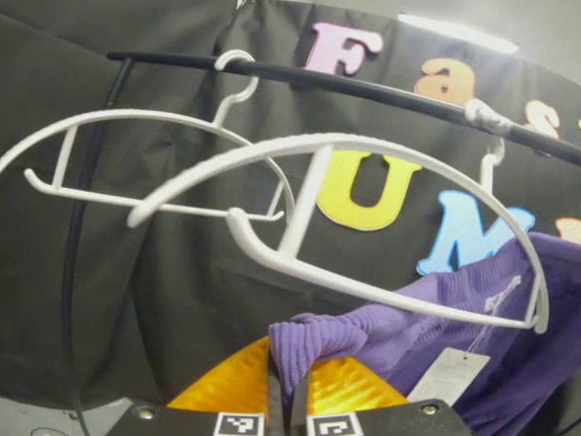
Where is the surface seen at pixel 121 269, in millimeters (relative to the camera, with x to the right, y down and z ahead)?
(-542, 206, 904)

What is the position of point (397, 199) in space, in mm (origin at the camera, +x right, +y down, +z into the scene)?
(347, -61, 973)

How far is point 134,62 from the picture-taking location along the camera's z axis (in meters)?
0.359

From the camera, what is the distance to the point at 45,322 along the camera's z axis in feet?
2.332

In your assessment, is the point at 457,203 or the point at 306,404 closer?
the point at 306,404

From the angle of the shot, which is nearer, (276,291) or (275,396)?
(275,396)

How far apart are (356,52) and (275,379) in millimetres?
1210

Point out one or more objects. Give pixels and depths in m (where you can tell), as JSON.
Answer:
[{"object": "black rail", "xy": [398, 96], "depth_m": 0.244}, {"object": "black upright pole", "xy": [69, 280], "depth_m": 0.411}, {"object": "bare white hanger", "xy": [338, 210]}, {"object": "purple knit garment", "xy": [508, 307]}]

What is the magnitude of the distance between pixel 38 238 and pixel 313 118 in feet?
3.247

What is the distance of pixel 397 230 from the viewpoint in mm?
958

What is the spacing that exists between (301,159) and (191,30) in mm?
701

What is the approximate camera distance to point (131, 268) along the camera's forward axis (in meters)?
0.939

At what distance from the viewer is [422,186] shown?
37.73 inches

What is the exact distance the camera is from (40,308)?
0.698 meters

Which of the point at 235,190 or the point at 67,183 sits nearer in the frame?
the point at 67,183

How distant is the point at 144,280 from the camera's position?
3.204ft

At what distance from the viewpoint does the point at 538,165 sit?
86.1 cm

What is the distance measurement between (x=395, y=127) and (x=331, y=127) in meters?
0.223
